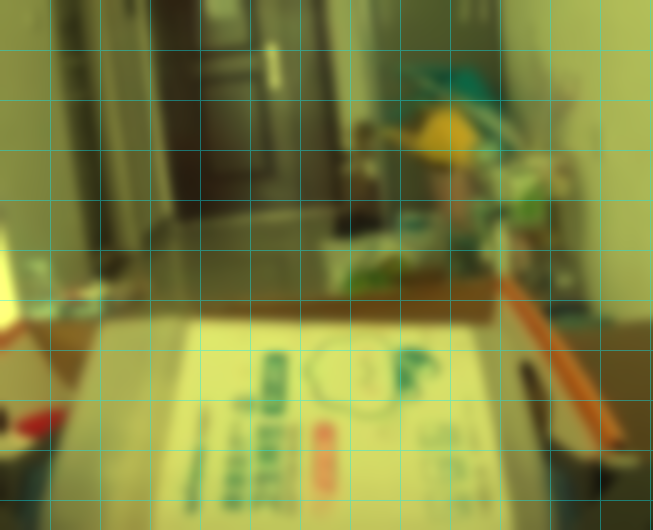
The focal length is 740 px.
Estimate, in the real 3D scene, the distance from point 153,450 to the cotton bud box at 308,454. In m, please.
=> 0.02 metres
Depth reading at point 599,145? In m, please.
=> 1.74 metres
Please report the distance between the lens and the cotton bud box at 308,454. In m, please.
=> 0.11 metres
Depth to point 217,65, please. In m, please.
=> 4.62 metres
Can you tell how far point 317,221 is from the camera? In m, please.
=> 4.56 metres
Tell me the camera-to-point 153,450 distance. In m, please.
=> 0.11 metres
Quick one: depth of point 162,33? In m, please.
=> 4.58 metres
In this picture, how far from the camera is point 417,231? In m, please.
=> 2.78 metres
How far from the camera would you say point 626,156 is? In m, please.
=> 1.56 metres
